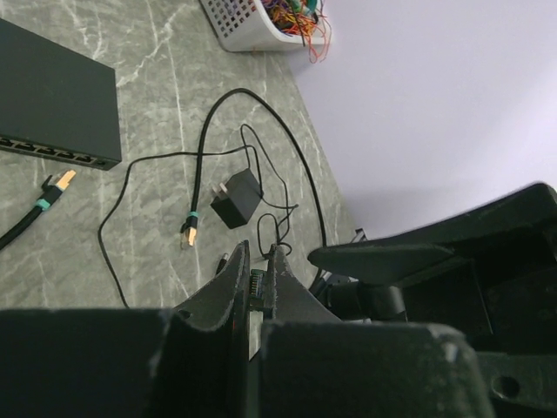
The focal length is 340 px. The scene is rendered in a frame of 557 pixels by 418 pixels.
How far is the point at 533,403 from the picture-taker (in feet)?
0.410

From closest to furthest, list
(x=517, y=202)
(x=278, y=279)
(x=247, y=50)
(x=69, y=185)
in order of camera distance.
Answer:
(x=278, y=279)
(x=517, y=202)
(x=69, y=185)
(x=247, y=50)

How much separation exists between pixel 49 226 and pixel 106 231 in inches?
1.85

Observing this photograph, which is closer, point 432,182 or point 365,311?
point 365,311

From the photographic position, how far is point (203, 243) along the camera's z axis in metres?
0.396

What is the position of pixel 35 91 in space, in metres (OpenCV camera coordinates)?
(-0.189, -0.094, 0.263)

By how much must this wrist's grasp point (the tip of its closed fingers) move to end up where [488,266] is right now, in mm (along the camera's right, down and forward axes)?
(109, 9, 16)

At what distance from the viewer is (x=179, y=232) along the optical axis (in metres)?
0.372

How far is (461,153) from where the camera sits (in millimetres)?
693

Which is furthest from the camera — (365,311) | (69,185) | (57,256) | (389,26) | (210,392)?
(389,26)

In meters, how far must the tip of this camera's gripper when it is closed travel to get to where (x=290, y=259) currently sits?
0.392

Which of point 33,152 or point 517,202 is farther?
point 33,152

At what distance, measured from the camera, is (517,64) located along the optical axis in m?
0.614

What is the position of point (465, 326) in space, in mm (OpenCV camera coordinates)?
(94, 58, 169)

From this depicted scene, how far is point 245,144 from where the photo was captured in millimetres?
529

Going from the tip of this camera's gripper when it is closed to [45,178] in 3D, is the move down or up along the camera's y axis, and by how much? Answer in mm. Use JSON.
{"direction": "up", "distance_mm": 44}

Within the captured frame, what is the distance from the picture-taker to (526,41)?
0.599m

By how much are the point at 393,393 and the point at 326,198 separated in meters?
0.705

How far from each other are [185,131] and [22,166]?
0.197 metres

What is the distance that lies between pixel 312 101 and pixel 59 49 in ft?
1.951

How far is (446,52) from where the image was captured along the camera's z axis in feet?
2.164

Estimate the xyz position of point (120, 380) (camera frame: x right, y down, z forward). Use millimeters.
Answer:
(-14, 15, 30)

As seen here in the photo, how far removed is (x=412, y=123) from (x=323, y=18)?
11.53 inches

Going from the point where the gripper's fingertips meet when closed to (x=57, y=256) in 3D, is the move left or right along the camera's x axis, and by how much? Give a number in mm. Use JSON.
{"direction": "left", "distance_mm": 167}

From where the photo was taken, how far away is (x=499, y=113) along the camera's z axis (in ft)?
2.116

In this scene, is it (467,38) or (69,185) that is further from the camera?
(467,38)

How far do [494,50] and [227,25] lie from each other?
0.490 m
